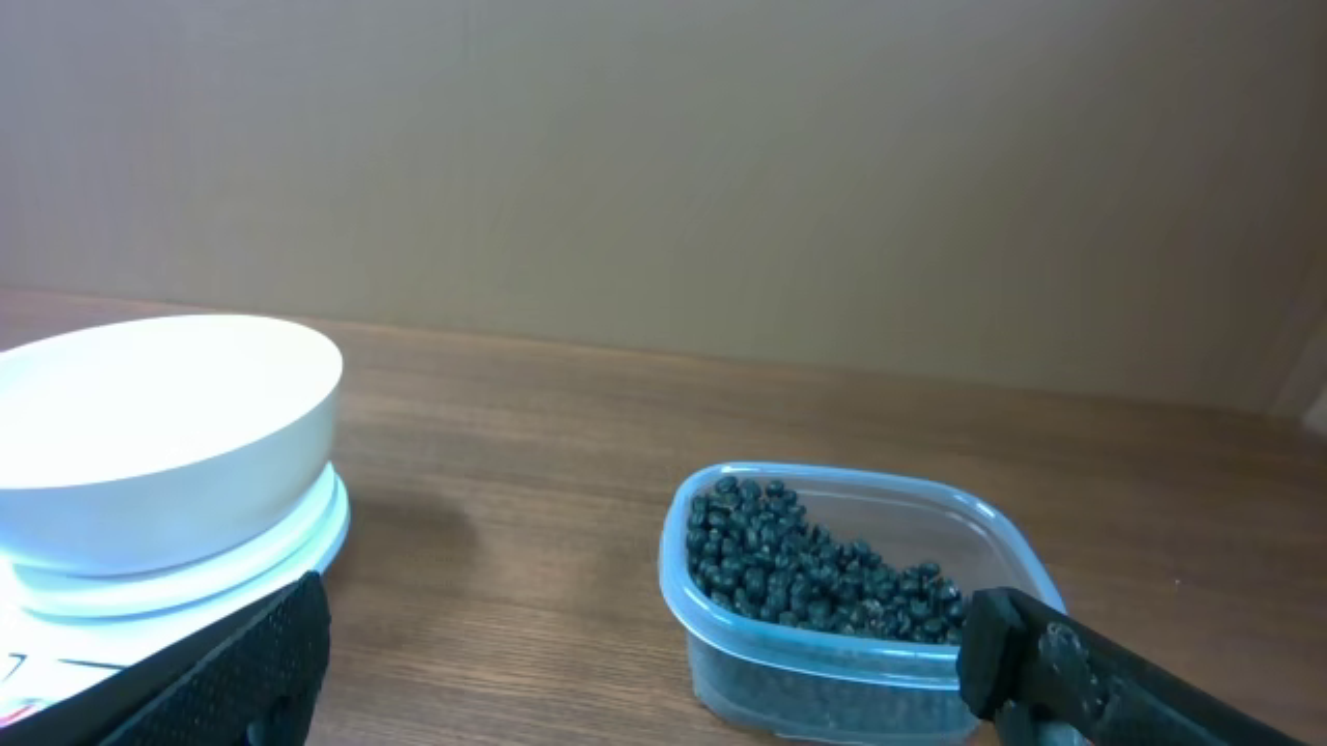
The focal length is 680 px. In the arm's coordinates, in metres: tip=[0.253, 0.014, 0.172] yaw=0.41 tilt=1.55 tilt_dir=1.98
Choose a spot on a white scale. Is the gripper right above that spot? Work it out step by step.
White scale: at (86, 624)
Going straight down, the gripper lands: below the picture
Gap right in the picture: about -0.229 m
Gap up in the picture: about 0.135 m
Picture right, in the arm's axes = (cos(yaw), sin(yaw)) = (cos(0.41), sin(0.41)) = (0.917, 0.399)
Picture up, in the arm's axes = (-sin(yaw), cos(yaw)) = (-0.399, 0.917)
Move = gap right * picture right + gap up * picture up = -0.229 * (0.917, 0.399) + 0.135 * (-0.399, 0.917) = (-0.264, 0.032) m
Target = tip + move = (0.253, 0.014) + (-0.264, 0.032) = (-0.011, 0.046) m
Distance to move = sqrt((-0.264)^2 + 0.032^2) = 0.266 m
Lined up (within 0.02 m)? 0.266 >= 0.02, so no
